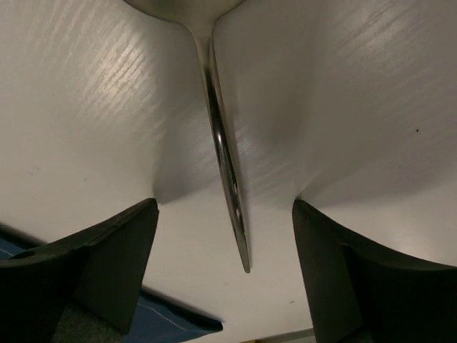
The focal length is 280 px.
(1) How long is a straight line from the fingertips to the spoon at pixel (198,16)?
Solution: ~9.2 cm.
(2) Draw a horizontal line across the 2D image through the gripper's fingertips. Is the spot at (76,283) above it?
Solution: No.
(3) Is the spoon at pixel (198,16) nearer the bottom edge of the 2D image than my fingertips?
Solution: No.
